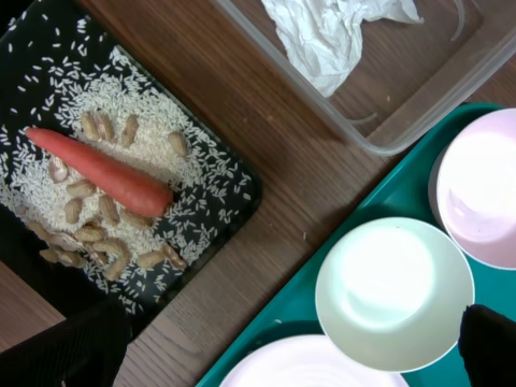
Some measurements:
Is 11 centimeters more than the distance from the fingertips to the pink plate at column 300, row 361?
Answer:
No
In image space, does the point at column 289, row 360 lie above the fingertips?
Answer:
No
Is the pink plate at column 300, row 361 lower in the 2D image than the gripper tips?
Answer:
Yes
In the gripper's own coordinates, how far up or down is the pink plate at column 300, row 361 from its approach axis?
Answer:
Down: 19 centimeters
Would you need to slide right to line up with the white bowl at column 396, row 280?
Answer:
Yes
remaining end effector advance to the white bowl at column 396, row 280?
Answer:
16 centimeters
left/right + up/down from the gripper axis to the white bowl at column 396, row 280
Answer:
Right: 9 centimeters, down: 12 centimeters
